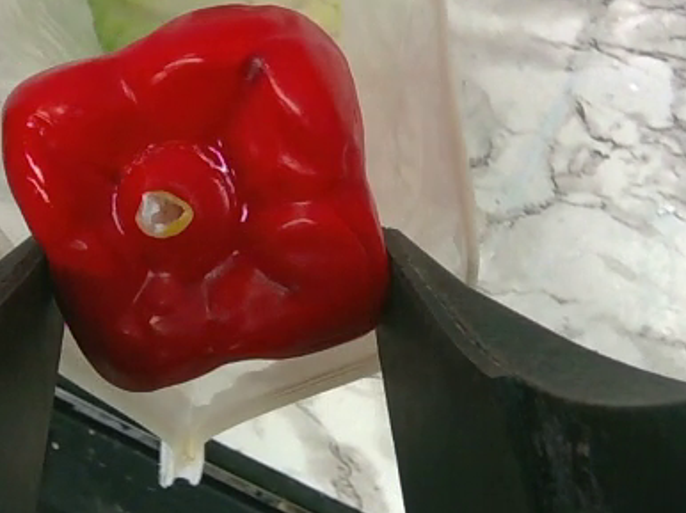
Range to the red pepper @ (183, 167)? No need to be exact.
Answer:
12 cm from the camera.
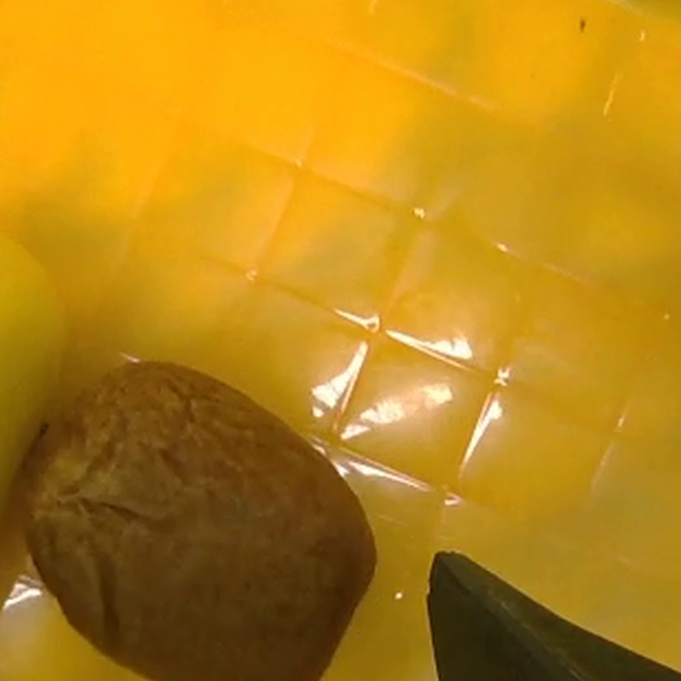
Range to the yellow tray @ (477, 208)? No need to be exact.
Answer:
18 cm from the camera.
